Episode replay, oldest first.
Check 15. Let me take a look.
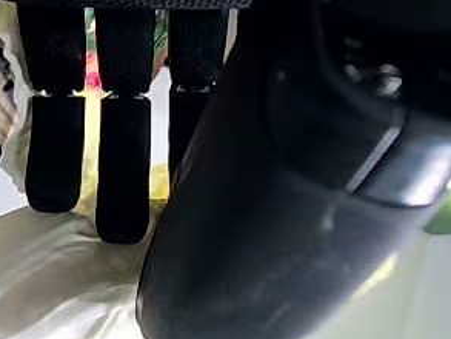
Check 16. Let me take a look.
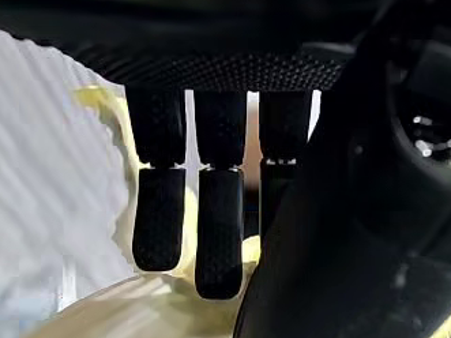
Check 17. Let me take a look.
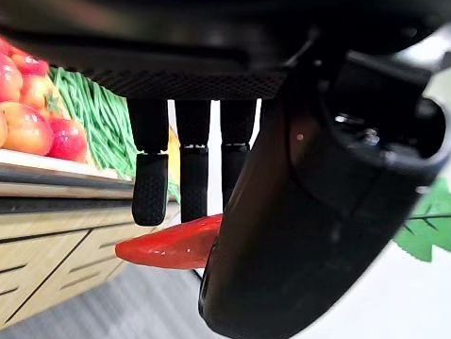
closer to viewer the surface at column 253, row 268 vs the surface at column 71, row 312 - the surface at column 253, row 268
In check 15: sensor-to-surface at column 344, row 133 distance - 51 millimeters
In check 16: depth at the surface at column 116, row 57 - 80 millimeters
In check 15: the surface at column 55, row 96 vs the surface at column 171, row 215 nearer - the surface at column 171, row 215
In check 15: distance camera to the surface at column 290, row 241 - 64 millimeters
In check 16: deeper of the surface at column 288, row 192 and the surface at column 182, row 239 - the surface at column 182, row 239
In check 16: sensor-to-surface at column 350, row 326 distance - 65 millimeters
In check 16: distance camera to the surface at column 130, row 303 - 125 millimeters
